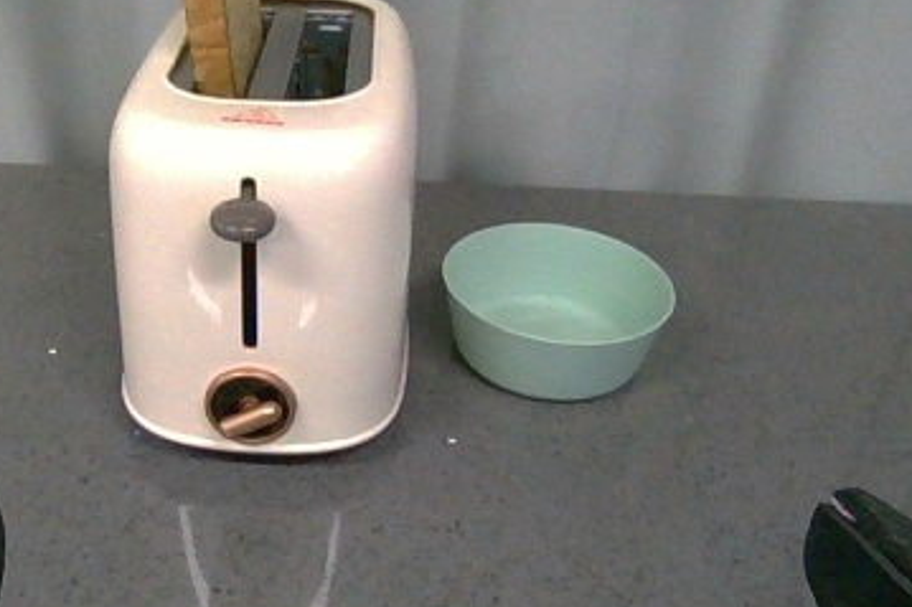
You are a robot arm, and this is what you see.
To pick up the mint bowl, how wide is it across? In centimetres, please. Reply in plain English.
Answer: My estimate is 11.3 cm.
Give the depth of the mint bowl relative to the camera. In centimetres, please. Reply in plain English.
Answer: Depth: 58.3 cm.
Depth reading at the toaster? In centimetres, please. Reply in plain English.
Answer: The depth is 37.7 cm.
